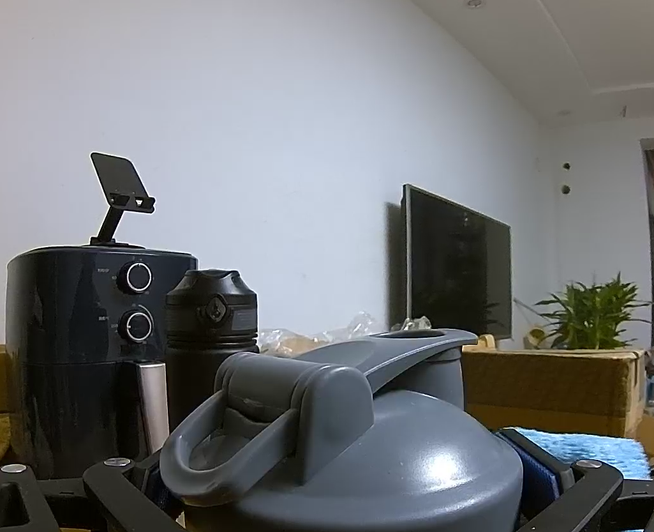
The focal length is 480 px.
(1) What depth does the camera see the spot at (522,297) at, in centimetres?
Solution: 257.7
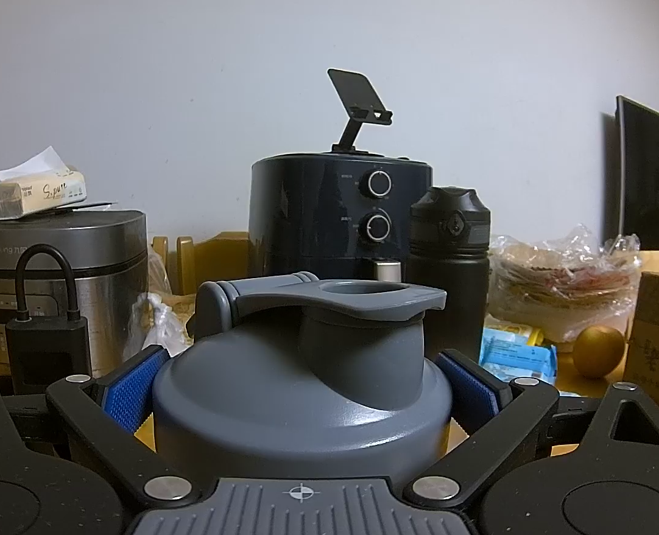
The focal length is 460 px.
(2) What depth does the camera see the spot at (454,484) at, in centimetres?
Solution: 6.6
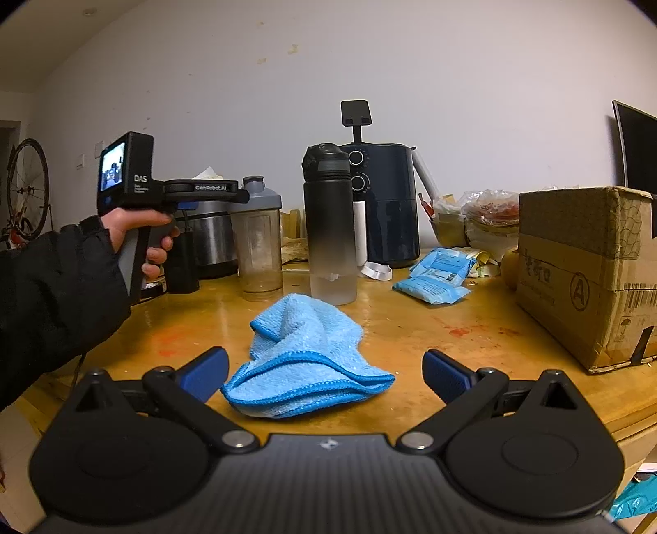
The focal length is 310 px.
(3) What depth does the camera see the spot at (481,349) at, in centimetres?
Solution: 28.6
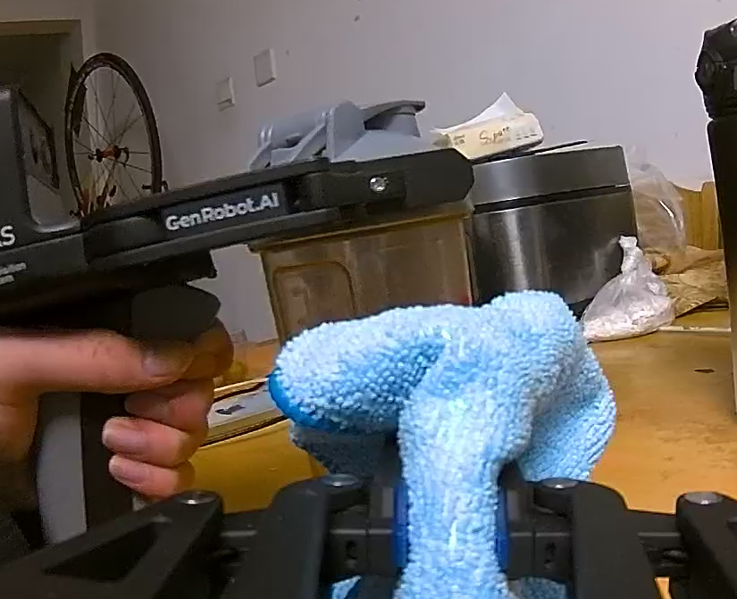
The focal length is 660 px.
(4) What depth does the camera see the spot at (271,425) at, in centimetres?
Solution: 56.1
